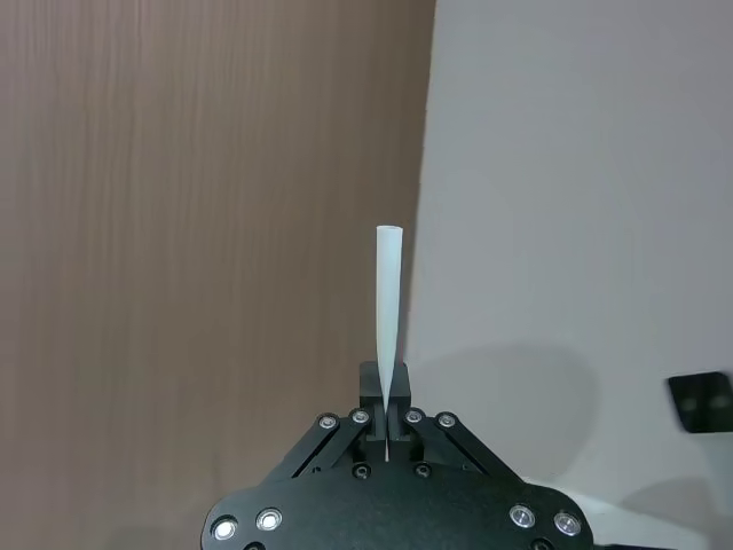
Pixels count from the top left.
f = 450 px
- The spot at pixel (565, 402) vs the spot at pixel (257, 225), which is nearer the lens?
= spot at pixel (257, 225)
- The spot at pixel (424, 270) vs the spot at pixel (103, 340), which is nearer the lens?
= spot at pixel (103, 340)
- The spot at pixel (275, 275) vs the spot at pixel (538, 205), which is nearer the lens?
= spot at pixel (275, 275)
- Please report the distance between the lens and the spot at pixel (218, 429). Report lengths in centimeters.
= 49
- Give the 3D distance separating the spot at pixel (565, 402) and the spot at pixel (275, 275). Report lengths in centimeters.
= 53
- Calculate the distance from the spot at pixel (538, 205) to the spot at pixel (103, 340). Report lengths in centimeters.
= 65
- How long would a straight line from the spot at pixel (424, 270) to the spot at pixel (218, 429) be, in centimeters?
= 49
